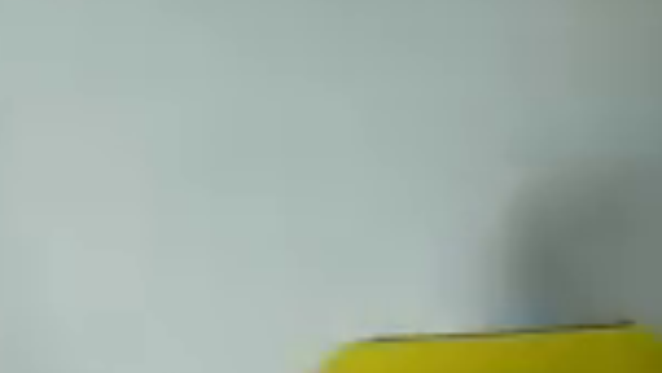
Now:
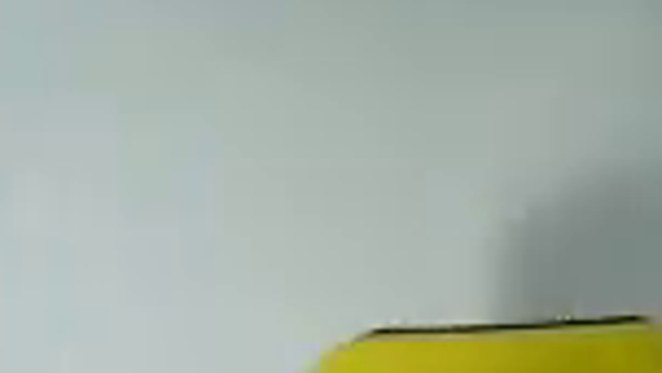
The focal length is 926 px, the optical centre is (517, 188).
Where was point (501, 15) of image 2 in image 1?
out of view
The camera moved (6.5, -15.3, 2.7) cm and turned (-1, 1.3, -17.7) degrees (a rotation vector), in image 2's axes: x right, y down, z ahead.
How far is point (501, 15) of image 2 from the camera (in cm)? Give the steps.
Match in image 1: out of view, so can't triangulate
Depth by eye ≈ 18.4 cm
